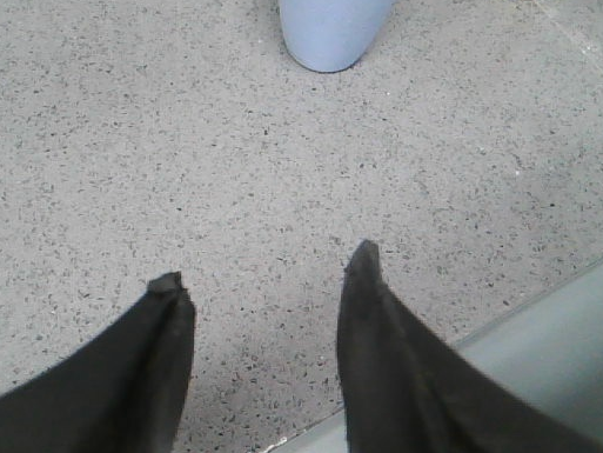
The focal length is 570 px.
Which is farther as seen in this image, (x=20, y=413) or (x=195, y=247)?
(x=195, y=247)

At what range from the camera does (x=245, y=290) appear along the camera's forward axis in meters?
0.308

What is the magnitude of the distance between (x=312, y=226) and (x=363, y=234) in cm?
3.0

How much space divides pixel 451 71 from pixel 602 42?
119 mm

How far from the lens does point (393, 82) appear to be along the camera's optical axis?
379 millimetres

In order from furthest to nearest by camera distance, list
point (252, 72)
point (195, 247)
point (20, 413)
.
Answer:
1. point (252, 72)
2. point (195, 247)
3. point (20, 413)

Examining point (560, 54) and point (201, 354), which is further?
point (560, 54)

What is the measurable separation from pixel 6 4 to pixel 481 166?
12.87 inches

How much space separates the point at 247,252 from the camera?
31.8 centimetres

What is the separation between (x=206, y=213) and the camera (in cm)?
32.4

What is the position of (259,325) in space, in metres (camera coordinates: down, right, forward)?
(0.051, -0.022, 0.302)

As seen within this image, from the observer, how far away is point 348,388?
0.120m

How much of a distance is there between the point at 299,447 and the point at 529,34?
0.318m

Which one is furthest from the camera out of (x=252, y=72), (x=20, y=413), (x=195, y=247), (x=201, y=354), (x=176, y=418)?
(x=252, y=72)

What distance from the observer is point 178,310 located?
4.27 inches

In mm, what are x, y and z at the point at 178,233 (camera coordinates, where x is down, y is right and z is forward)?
(4, -68, 317)

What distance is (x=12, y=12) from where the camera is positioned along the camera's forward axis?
36.8cm

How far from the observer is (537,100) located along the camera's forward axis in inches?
15.19

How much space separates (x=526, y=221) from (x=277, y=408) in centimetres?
18.0

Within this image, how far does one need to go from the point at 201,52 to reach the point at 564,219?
248 millimetres

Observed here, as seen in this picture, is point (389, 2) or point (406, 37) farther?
point (406, 37)

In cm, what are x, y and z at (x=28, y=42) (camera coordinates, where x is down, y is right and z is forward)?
(-11.8, -17.5, 35.9)

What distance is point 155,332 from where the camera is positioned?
9.4 centimetres
